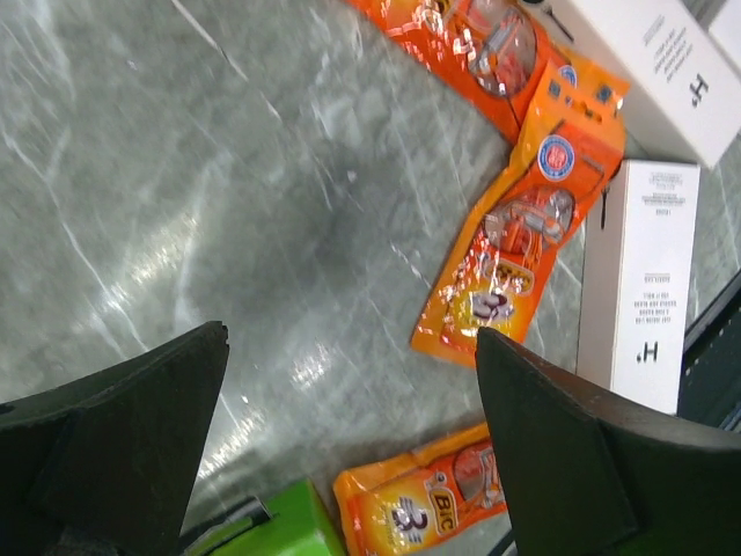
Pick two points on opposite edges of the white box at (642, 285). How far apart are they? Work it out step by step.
Real size ≈ 6.3 cm
Edges: (585, 280), (687, 290)
Size in pixels = √((687 − 585)² + (290 − 280)²) = 102 px
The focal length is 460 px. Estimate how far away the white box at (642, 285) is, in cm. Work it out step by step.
Depth = focal length × real size / size in pixels = 460 × 6.3 / 102 = 28.4 cm
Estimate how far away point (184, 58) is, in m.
0.236
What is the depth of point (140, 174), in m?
0.236
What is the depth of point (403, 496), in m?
0.260
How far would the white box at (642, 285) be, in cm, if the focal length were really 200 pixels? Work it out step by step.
Depth = focal length × real size / size in pixels = 200 × 6.3 / 102 = 12.4 cm
